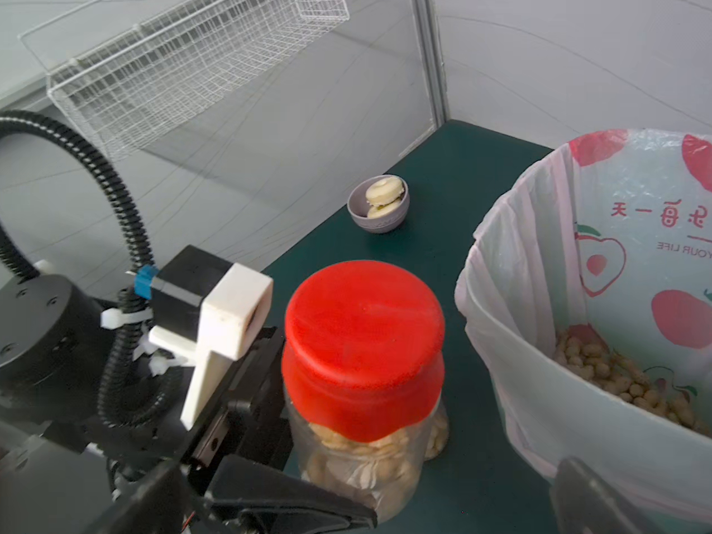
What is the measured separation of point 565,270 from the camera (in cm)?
35.5

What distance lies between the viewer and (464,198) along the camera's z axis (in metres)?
0.72

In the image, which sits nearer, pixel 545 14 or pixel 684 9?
pixel 684 9

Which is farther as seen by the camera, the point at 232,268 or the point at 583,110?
the point at 583,110

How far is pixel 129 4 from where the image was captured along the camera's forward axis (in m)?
0.54

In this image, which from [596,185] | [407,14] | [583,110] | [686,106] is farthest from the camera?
[407,14]

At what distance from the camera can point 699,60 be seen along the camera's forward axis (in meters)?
0.48

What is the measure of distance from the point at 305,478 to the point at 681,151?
33.8cm

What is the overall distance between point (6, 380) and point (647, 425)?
1.019ft

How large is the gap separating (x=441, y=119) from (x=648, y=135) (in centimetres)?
66.9

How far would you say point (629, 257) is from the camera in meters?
0.33

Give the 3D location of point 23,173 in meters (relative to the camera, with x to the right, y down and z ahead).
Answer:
(-0.482, -0.125, 0.557)

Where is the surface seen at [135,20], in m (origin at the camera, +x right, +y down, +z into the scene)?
(-0.315, -0.328, 0.547)

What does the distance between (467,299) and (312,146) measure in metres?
0.61

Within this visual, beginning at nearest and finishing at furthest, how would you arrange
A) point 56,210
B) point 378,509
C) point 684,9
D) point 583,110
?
point 378,509 < point 684,9 < point 56,210 < point 583,110

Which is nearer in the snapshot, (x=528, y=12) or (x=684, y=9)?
(x=684, y=9)

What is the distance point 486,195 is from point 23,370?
687mm

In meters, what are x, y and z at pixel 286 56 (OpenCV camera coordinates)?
(-0.123, -0.352, 0.680)

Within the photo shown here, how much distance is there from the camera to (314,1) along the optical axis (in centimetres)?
61.8

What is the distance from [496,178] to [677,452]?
0.62 meters

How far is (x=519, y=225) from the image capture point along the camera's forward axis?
11.88 inches

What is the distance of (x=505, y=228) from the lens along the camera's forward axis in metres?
0.29

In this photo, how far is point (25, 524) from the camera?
0.54 metres
